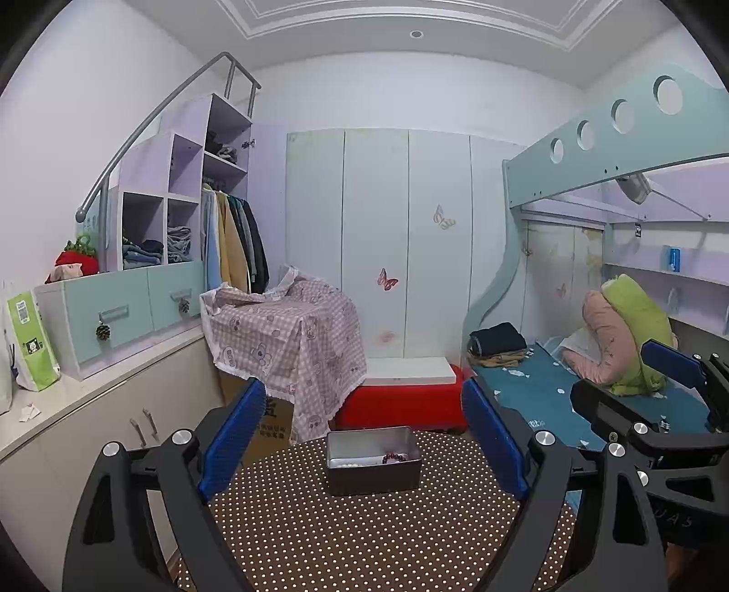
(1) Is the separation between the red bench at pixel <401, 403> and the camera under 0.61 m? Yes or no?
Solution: No.
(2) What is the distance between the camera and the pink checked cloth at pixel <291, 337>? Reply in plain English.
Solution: I'd estimate 1.00 m.
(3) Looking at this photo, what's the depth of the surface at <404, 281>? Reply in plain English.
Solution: That's 1.72 m.
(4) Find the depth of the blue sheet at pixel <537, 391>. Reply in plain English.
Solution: It's about 1.14 m away.
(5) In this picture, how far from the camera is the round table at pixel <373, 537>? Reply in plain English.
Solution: Roughly 0.29 m from the viewpoint.
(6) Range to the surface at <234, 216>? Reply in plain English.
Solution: It's roughly 1.34 m from the lens.
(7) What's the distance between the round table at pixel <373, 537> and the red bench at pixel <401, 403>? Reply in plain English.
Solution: Around 1.22 m.
